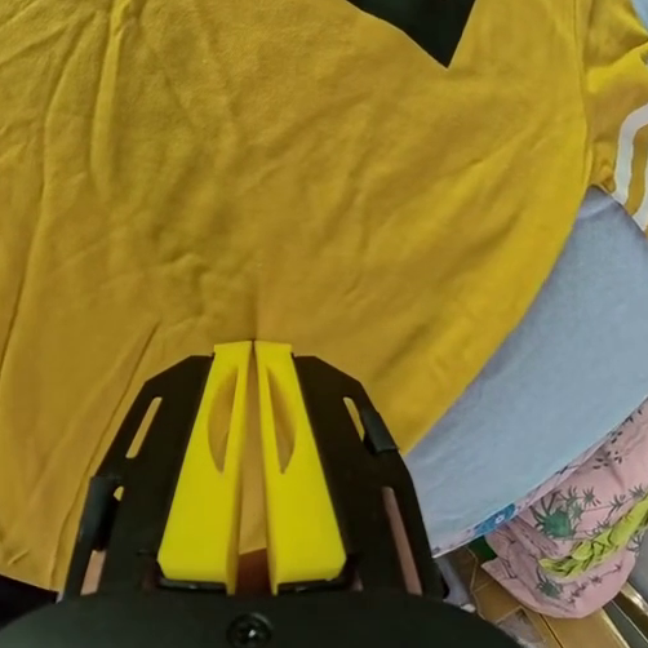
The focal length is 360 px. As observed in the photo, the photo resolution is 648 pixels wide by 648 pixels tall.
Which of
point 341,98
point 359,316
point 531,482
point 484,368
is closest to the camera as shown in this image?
point 341,98

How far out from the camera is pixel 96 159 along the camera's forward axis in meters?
0.129

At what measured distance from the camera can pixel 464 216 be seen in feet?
0.642

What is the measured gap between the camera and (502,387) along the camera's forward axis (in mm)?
272

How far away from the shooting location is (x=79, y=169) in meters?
0.128

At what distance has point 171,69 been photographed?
126 millimetres

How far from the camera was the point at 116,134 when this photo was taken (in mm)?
129

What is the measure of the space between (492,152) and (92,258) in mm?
220

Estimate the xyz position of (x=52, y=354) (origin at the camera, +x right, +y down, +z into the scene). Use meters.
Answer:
(-0.136, 0.012, 0.148)

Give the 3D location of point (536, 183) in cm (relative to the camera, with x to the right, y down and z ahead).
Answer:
(13.6, -8.9, 20.3)

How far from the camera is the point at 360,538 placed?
6.2 centimetres

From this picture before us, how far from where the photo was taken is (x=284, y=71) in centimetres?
14.2

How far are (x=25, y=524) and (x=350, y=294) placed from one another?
272 millimetres

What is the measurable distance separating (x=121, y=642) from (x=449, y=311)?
212 millimetres

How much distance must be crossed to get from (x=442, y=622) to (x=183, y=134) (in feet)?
0.587

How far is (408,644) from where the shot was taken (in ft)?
0.133

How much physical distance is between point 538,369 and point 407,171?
20.5 cm

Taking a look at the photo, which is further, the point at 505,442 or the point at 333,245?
the point at 505,442

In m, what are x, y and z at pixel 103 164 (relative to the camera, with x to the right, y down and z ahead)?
(-0.092, -0.073, 0.131)

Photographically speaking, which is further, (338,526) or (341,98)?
(341,98)

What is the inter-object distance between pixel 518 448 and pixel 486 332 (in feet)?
0.590

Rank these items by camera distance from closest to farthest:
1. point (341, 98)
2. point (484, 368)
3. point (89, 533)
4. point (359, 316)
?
point (89, 533) < point (341, 98) < point (359, 316) < point (484, 368)

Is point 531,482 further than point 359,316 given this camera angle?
Yes
